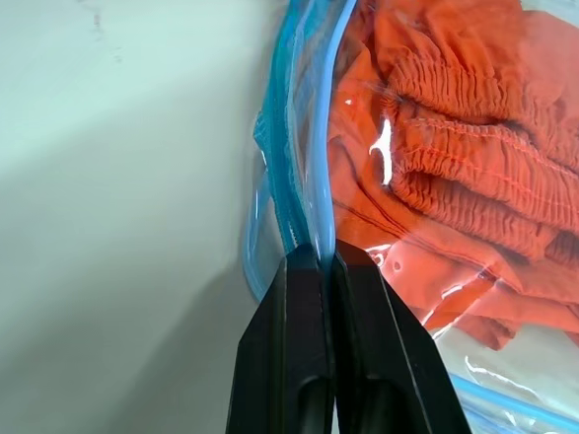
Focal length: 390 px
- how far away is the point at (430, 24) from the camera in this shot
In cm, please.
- 14.4 centimeters
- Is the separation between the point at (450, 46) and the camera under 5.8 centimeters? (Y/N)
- N
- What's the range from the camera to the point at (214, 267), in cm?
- 12.0 centimeters
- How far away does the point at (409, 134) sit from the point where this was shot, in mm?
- 122 millimeters
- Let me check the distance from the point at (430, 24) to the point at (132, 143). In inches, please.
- 4.6 inches
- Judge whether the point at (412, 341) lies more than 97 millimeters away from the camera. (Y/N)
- N
